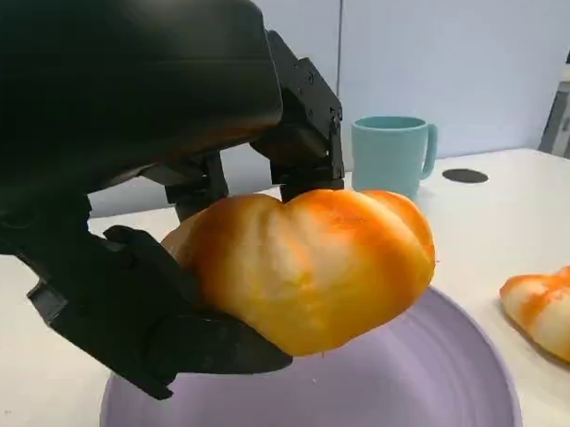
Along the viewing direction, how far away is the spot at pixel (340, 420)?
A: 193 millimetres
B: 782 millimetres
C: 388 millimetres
A: 193 millimetres
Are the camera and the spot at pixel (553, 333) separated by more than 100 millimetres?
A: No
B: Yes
B: Yes
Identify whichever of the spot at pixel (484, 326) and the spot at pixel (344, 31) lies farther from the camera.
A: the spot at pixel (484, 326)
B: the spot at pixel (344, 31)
B: the spot at pixel (344, 31)
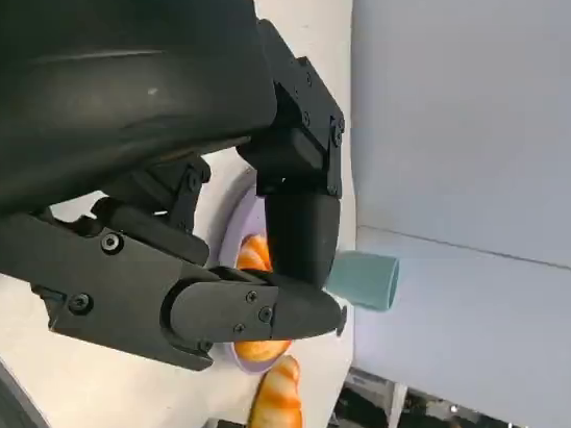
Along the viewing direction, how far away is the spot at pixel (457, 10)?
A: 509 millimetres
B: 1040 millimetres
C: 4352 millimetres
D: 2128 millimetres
A: 509 millimetres
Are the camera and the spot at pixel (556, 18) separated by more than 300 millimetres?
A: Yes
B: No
A: Yes
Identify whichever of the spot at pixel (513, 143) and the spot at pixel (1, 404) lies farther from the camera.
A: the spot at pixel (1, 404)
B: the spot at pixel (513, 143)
A: the spot at pixel (1, 404)
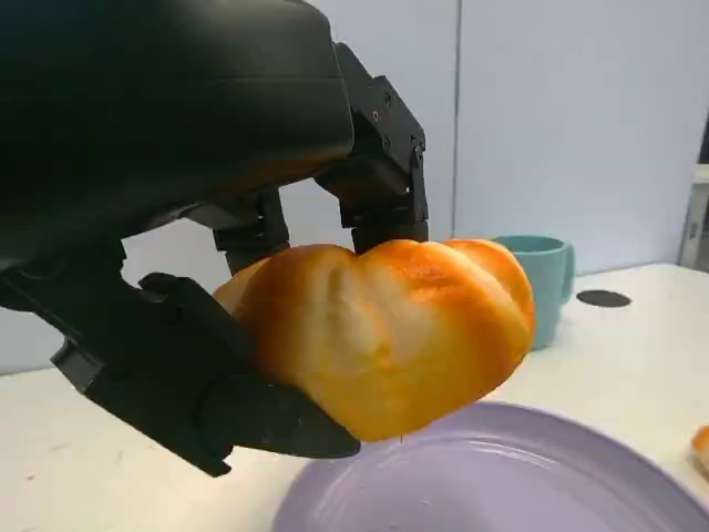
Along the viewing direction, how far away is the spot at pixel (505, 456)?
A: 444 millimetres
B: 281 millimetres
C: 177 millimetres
B: 281 millimetres
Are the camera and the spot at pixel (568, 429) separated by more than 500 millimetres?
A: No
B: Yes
A: No
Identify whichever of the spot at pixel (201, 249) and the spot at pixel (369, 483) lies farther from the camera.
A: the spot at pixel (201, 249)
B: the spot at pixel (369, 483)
A: the spot at pixel (201, 249)
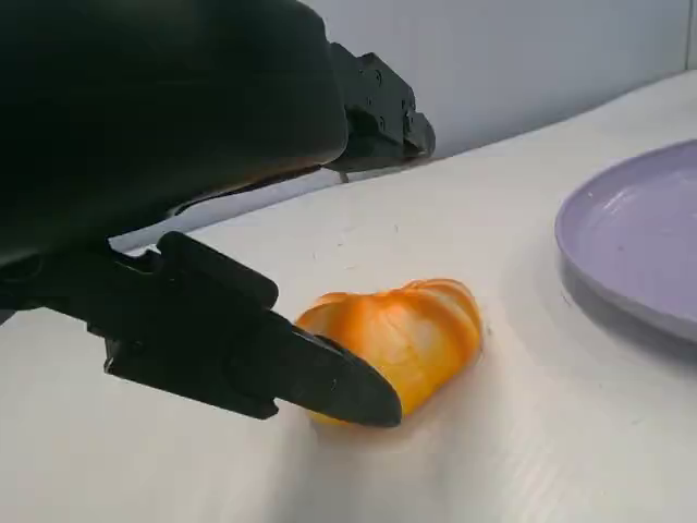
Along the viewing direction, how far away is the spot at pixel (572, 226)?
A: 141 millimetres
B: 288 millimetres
B: 288 millimetres
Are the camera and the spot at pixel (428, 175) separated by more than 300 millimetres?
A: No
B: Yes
B: Yes
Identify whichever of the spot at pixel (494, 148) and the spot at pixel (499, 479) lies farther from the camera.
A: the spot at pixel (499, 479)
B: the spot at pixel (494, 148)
B: the spot at pixel (494, 148)
